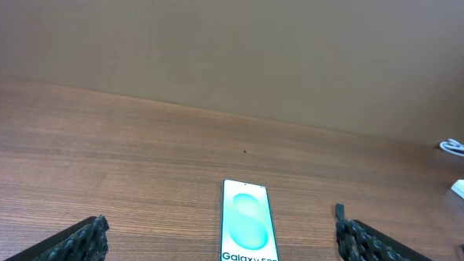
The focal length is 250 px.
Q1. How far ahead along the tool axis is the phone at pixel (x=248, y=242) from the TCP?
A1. The phone at pixel (x=248, y=242) is 0.146 m ahead.

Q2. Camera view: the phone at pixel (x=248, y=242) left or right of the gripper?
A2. Right!

